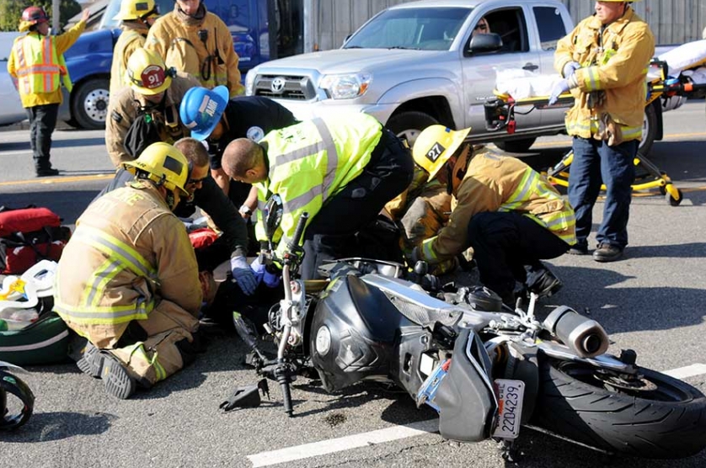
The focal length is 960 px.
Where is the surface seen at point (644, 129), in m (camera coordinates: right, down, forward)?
(3.37, -1.21, 11.07)

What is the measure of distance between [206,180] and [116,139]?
111cm

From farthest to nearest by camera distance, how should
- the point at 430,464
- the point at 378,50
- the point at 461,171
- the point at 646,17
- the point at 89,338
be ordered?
the point at 646,17 → the point at 378,50 → the point at 461,171 → the point at 89,338 → the point at 430,464

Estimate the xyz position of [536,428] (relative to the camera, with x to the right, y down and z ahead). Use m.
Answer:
(0.77, 0.81, 4.00)

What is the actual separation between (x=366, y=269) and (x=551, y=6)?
7310 mm

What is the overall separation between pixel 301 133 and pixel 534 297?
5.95 feet

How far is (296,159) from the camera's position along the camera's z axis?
5.22 metres

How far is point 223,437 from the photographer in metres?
4.36

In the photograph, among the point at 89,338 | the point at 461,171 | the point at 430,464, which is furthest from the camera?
the point at 461,171

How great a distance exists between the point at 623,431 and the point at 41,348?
124 inches

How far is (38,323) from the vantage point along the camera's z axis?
17.1 ft

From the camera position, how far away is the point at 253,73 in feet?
35.6

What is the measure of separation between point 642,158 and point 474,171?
368cm

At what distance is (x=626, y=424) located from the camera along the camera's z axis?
3664mm

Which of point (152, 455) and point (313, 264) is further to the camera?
point (313, 264)

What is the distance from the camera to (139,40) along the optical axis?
842cm

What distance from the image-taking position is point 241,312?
563cm

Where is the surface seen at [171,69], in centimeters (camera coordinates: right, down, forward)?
(-131, -118, 686)

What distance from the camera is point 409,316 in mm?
4257

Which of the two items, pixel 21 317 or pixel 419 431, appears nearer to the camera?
pixel 419 431

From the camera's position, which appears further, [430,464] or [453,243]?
[453,243]

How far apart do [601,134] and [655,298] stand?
1483 mm

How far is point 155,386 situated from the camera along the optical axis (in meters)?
5.01
